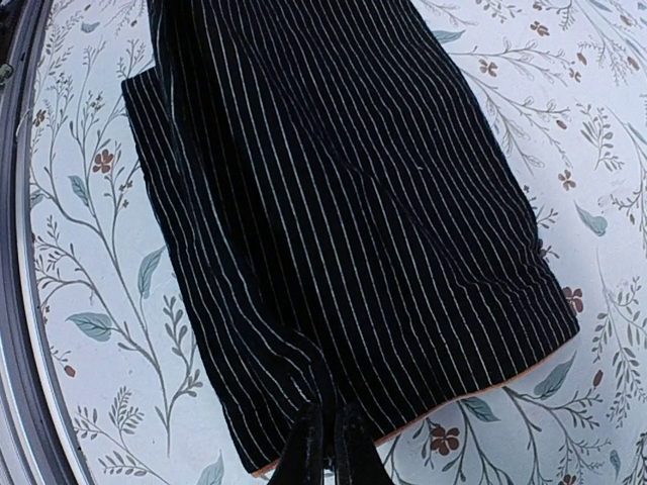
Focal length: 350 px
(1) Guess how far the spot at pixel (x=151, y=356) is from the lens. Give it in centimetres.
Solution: 14.5 cm.
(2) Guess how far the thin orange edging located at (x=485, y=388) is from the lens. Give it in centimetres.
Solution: 12.9 cm.
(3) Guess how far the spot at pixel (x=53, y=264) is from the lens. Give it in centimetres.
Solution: 15.7 cm.
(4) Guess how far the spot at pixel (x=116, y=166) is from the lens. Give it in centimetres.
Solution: 16.9 cm.
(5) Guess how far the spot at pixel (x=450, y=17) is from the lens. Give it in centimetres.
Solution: 19.0 cm.
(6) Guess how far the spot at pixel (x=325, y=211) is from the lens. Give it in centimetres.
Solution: 14.4 cm.
